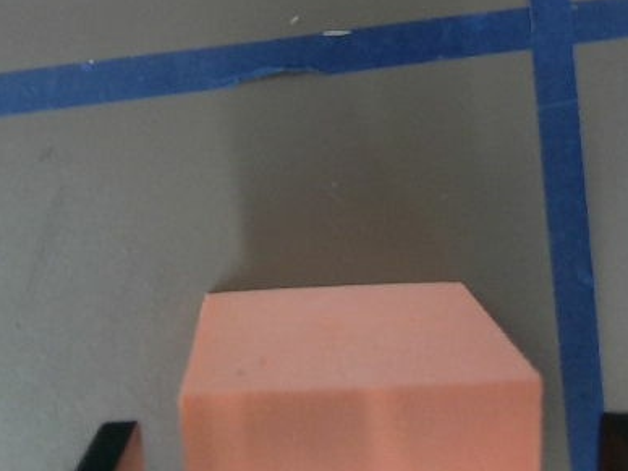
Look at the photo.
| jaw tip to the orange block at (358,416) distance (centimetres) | 4 |
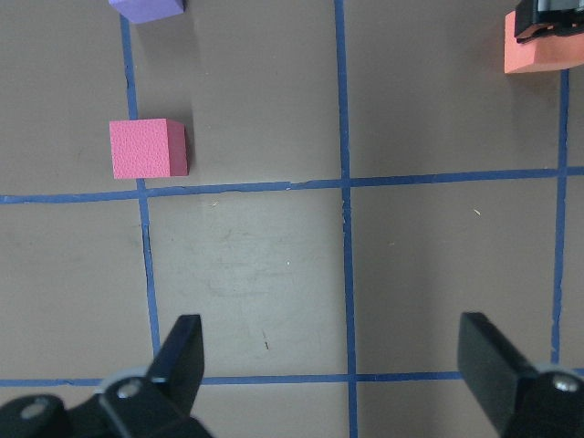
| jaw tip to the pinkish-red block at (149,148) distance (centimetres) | 34 |
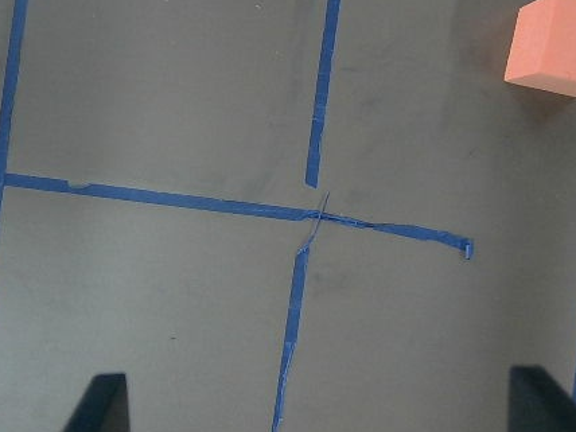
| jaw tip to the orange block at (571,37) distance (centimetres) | 37 |
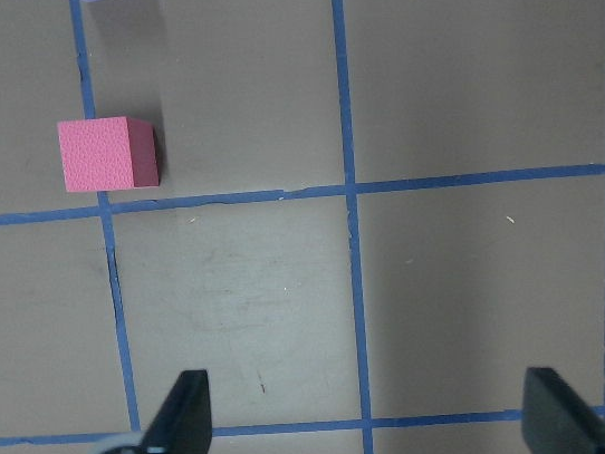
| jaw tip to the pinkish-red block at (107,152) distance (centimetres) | 37 |
